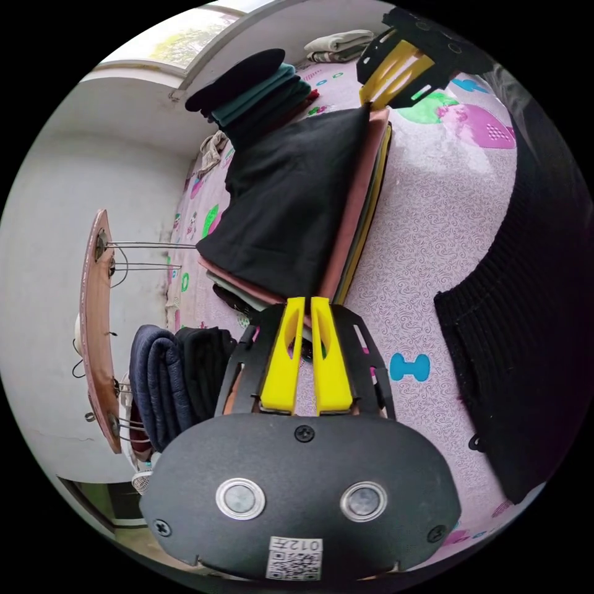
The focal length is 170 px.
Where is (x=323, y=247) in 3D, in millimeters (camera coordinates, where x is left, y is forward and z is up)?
(-23, 157, 51)

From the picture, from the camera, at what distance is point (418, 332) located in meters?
0.138

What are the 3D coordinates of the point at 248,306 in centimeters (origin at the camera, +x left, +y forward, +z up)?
(8.0, 27.0, -0.7)

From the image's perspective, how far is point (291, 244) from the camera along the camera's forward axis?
0.173 metres

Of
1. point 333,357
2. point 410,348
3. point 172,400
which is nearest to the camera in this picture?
point 333,357

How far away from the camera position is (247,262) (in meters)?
0.201

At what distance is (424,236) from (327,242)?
0.097m

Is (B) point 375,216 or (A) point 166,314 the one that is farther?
(A) point 166,314

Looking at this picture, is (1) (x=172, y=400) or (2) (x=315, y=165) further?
(1) (x=172, y=400)

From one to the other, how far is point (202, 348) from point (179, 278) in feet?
1.863

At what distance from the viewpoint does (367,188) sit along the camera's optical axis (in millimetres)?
142

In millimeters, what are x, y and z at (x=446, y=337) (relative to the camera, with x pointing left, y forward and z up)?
(-130, 118, -31)

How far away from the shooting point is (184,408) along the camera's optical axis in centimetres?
22.6

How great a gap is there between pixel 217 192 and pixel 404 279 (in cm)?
59.4

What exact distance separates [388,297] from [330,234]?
0.274 feet

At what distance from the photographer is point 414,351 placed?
0.456 feet

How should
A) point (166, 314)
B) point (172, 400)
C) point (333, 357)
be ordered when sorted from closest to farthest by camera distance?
point (333, 357) < point (172, 400) < point (166, 314)

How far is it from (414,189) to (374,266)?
9.9 cm

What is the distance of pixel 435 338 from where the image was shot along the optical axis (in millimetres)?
127

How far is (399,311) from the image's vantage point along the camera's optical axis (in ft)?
0.494

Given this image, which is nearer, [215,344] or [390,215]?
[390,215]

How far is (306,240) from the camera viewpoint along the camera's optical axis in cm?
16.5

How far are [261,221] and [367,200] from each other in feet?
0.404
